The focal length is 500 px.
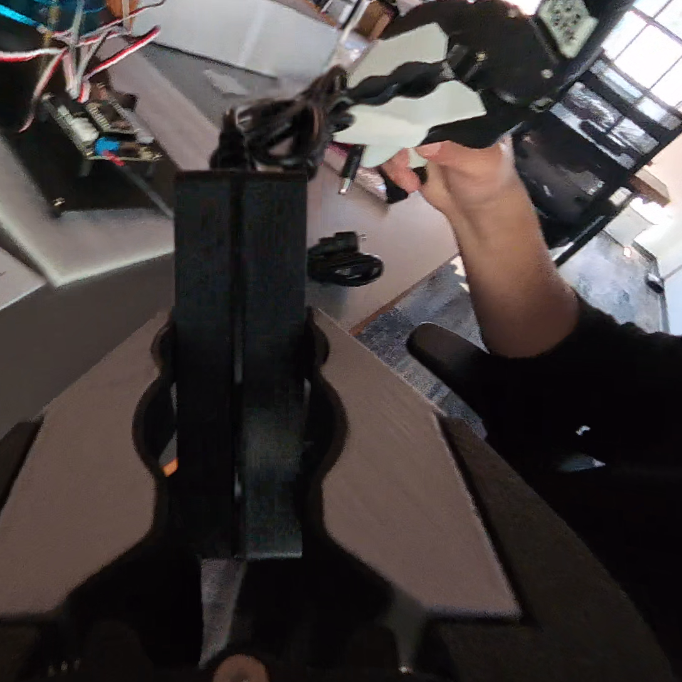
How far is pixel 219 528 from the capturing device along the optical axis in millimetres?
126

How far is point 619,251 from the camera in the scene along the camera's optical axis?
5.566 m

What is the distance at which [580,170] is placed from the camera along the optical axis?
2.372 m

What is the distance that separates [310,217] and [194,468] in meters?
0.409

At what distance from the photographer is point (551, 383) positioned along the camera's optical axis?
19.22 inches

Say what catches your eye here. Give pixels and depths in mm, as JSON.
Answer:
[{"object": "black power adapter brick", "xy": [237, 343], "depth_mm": 124}]

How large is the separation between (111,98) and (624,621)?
0.399m

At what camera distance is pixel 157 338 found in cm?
10.9

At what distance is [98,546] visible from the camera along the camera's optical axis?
0.063 meters

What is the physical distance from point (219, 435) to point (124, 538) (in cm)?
5.9

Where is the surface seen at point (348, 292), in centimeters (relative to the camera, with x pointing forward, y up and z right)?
(45.0, 4.1, 0.0)

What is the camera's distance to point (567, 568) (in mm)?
73

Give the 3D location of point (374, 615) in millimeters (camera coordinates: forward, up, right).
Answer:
(69, -37, 4)

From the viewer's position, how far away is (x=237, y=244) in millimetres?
121
